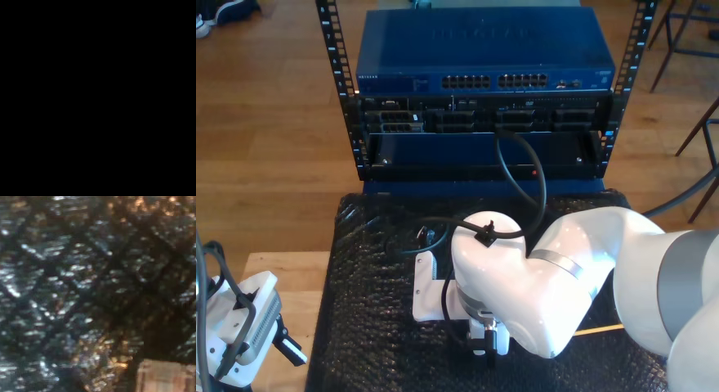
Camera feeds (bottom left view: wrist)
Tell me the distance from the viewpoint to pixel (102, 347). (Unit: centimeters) 13.0 centimeters
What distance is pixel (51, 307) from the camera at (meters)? 0.126 meters
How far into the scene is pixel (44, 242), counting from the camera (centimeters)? 12.1 centimeters
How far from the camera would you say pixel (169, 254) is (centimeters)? 12.3 centimeters
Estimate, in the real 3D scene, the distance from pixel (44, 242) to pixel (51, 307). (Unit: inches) 0.5 inches
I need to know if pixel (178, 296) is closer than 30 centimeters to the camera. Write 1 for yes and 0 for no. 1
